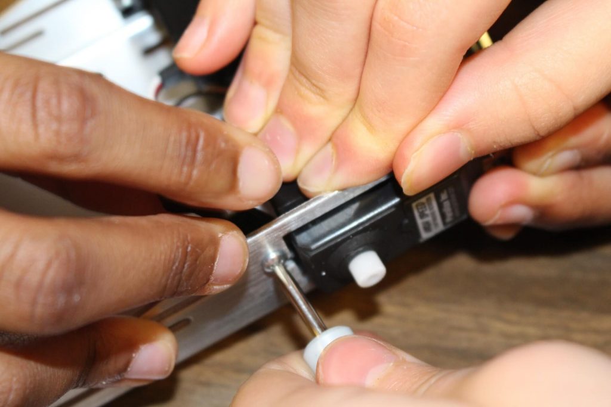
The camera's distance to the metal shaft seen at column 298, row 298 comes out to one hundred ninety-three millimetres.
Looking at the black plastic motor housing seen at column 375, row 224 and pixel column 31, row 14, what sits nearer the lens is the black plastic motor housing seen at column 375, row 224.
From the viewpoint of this photo, pixel column 137, row 148 is one hundred seventy millimetres away.
distance from the white plastic part seen at column 323, row 344 to the black plastic motor housing seen at column 375, row 224 is roughly twenty-nine millimetres
From the lens, pixel column 153, row 72 is about two hundred forty millimetres away.
From the metal shaft seen at column 298, row 298 to pixel column 137, row 148 it is forty-seven millimetres.
